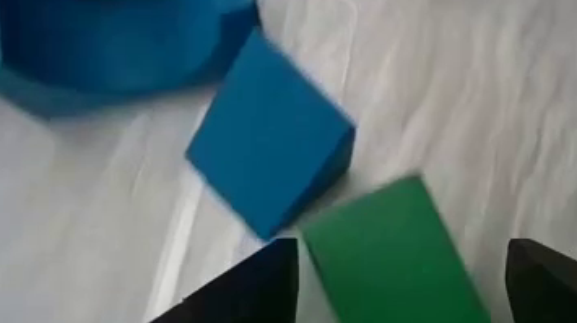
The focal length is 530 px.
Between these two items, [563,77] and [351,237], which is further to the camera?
[563,77]

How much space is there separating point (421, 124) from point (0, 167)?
105mm

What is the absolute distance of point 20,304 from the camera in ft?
0.41

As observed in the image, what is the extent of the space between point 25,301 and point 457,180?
0.346 ft

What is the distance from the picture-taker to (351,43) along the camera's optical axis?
138 millimetres

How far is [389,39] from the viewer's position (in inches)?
5.43

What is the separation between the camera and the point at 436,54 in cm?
13.6

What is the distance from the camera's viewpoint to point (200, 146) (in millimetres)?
121

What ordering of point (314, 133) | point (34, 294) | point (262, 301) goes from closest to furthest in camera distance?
point (262, 301) < point (314, 133) < point (34, 294)

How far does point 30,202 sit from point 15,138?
0.056 feet

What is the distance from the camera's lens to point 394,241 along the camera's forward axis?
0.11m

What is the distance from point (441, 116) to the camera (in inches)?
5.15

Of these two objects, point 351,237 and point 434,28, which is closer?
point 351,237

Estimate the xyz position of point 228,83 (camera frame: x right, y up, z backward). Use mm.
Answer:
(-12, 17, -114)

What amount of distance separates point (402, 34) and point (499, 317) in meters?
0.07

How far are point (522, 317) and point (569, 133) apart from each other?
0.188 feet

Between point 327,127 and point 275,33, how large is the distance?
47 mm

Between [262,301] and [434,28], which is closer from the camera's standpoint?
[262,301]

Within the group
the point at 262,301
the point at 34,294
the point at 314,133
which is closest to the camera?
the point at 262,301

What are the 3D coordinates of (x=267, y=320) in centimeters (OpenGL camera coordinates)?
(-0.3, -2.5, -8.2)

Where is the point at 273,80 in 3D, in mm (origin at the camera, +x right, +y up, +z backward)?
(-3, 17, -109)

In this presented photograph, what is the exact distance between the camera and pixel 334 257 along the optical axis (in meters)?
0.11

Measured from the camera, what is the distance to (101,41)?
13.1cm
